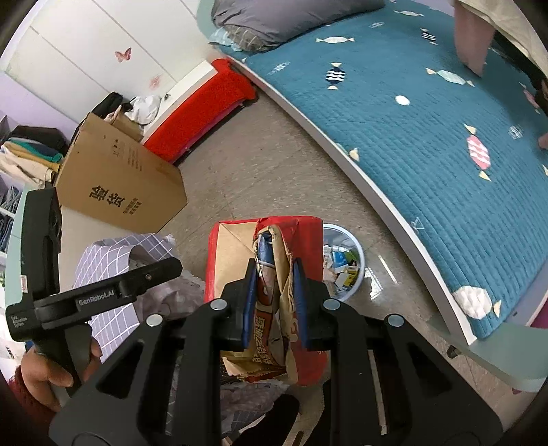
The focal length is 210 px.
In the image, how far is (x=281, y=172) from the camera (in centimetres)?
106.0

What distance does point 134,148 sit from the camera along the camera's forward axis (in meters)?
1.028

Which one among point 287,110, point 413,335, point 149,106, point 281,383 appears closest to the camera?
point 413,335

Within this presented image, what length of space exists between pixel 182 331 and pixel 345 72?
0.763m

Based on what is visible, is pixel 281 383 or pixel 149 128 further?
pixel 149 128

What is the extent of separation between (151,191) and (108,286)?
117.3 cm

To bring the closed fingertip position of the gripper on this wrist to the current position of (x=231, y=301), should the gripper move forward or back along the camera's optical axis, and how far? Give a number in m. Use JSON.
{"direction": "back", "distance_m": 0.047}

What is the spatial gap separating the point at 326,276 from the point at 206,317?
0.746 meters

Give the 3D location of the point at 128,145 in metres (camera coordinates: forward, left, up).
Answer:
(0.973, 0.858, 0.384)

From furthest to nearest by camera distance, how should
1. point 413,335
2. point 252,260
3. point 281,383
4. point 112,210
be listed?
point 112,210 > point 281,383 > point 252,260 > point 413,335

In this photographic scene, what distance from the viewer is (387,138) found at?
0.437 meters

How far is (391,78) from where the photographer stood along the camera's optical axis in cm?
48.4

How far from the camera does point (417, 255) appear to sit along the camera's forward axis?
390 mm

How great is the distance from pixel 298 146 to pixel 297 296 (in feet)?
3.476

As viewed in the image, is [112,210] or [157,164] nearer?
[112,210]

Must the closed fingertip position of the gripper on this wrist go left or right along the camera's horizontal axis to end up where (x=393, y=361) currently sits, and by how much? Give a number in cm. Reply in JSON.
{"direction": "right", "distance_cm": 3.7}

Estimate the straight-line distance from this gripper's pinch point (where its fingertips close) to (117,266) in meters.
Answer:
0.323

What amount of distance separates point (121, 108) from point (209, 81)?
25.14 inches

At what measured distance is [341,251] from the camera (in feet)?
2.579

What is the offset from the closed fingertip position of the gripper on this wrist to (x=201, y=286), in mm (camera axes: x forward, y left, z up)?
(420, 210, -176)

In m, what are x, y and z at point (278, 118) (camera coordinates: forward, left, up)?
(1.194, -0.024, 0.561)

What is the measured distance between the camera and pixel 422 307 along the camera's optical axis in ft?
1.979

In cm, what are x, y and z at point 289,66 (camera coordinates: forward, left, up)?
(68.8, -5.7, 57.1)

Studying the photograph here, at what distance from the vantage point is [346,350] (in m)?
0.052

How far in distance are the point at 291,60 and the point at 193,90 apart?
2.327ft

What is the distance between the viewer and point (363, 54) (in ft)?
1.852

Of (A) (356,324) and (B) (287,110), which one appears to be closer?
(A) (356,324)
